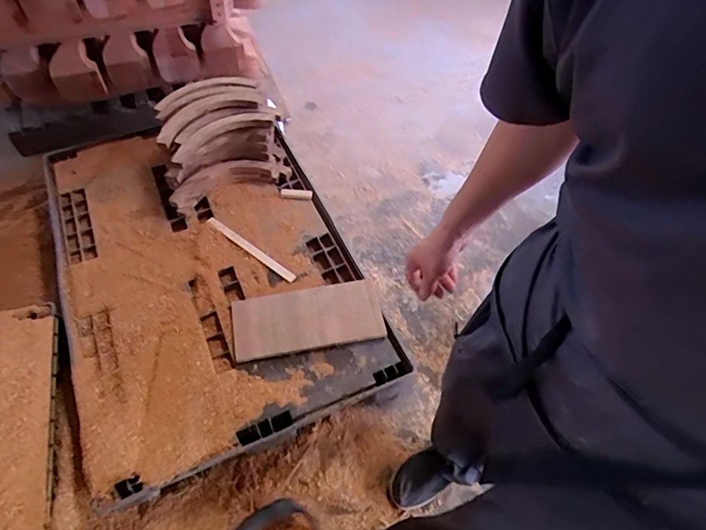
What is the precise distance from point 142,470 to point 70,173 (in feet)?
3.574

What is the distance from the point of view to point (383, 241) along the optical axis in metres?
1.667

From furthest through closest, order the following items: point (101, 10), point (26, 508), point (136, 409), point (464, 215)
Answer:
point (101, 10), point (136, 409), point (26, 508), point (464, 215)

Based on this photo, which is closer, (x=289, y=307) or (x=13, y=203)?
(x=289, y=307)

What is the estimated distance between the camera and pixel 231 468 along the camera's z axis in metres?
1.201

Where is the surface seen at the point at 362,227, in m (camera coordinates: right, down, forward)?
(0.033, -0.135, 1.687)

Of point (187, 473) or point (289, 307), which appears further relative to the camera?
point (289, 307)

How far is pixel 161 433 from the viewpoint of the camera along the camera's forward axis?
1078 mm

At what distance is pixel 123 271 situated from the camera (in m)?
1.345

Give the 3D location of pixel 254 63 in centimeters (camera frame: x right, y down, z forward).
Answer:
(-39.9, -80.7, 182.2)

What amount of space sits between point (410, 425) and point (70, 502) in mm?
874

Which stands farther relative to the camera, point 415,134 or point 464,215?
point 415,134

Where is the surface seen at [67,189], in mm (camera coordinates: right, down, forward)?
(-1003, -264, 1543)

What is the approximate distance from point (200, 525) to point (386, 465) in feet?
1.615

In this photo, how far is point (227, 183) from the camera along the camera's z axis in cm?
153.0

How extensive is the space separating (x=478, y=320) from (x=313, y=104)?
5.495 ft

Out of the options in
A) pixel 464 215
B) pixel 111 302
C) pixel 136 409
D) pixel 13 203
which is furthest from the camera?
pixel 13 203

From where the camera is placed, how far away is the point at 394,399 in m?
1.338

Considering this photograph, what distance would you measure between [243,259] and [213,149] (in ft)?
1.312

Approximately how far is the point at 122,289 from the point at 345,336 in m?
0.666

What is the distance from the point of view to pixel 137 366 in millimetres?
1180

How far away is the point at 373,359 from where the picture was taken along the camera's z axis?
1.218 metres

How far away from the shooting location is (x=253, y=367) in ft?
3.905
